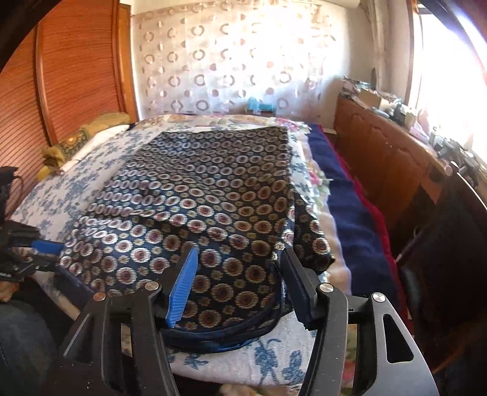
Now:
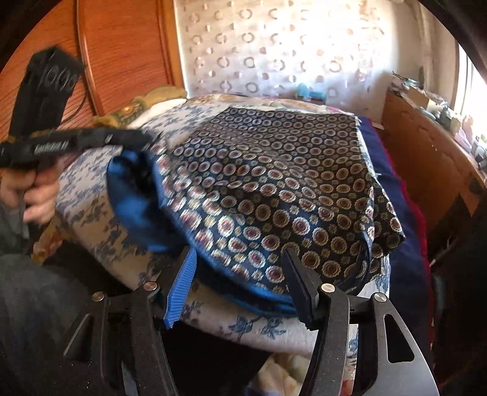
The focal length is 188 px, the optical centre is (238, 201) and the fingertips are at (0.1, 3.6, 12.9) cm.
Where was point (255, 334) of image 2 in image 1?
[178, 364]
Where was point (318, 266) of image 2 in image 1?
[232, 298]
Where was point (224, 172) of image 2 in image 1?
[142, 203]
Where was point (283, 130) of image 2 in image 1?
[210, 151]
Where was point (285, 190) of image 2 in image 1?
[196, 220]
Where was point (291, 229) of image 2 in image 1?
[200, 261]
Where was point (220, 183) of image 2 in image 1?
[135, 212]
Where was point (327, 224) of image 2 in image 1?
[241, 253]
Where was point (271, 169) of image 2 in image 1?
[185, 198]
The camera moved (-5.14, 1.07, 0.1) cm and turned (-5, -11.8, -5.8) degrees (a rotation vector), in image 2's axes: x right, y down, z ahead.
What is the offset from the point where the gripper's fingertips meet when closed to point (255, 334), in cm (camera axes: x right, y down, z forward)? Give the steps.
In image 1: (178, 364)
Lens distortion: too large to triangulate
Depth by eye ≈ 11.5 cm
Right of the camera ≈ 1.2 cm
Down from the camera ≈ 10.0 cm
From the fingertips = (right, down, depth) - fingertips = (1.2, 10.0, 11.5) - (0.1, 3.6, 12.9) = (1.1, 6.4, -1.4) cm
Between the fingers? no
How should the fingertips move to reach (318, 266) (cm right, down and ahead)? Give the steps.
In image 1: (232, 298)
Lens distortion: too large to triangulate
Depth by eye ≈ 14.1 cm
Right of the camera ≈ 6.8 cm
Down from the camera ≈ 5.5 cm
From the fingertips = (right, down, depth) - fingertips = (6.8, 5.5, 14.1) - (0.1, 3.6, 12.9) = (6.7, 1.9, 1.2) cm
Between the fingers? no
